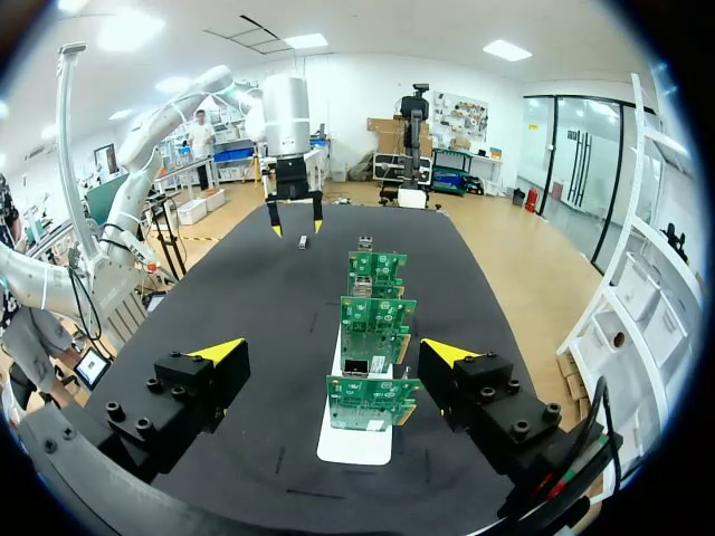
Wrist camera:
distance from the point at (x=526, y=336) to the point at (x=345, y=246) (inches): 56
Distance (the point at (x=409, y=131), the point at (x=193, y=258)) (inches): 101
estimated depth of the point at (x=193, y=258) (inches): 79
range to the point at (x=345, y=246) (inches): 23
depth order the point at (x=236, y=206) vs the point at (x=409, y=131) - farther: point at (x=236, y=206)
farther from lens, the point at (x=177, y=363) or the point at (x=526, y=336): point at (x=526, y=336)
